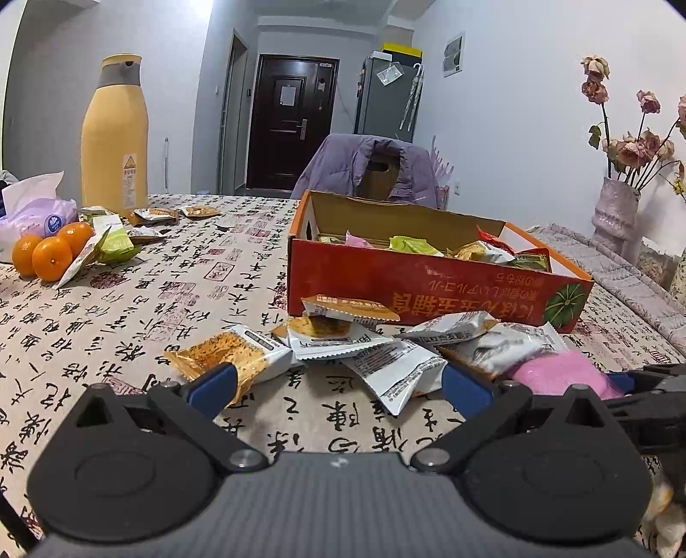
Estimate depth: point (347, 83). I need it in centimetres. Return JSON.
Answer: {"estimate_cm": 404.9}
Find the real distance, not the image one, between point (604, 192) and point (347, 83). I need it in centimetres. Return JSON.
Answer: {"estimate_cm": 441.2}
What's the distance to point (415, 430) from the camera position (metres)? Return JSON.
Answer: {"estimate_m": 0.178}
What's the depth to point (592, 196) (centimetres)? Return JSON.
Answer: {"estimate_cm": 82.4}
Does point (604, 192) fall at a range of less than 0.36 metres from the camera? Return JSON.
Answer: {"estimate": false}
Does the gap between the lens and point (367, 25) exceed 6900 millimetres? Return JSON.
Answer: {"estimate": false}
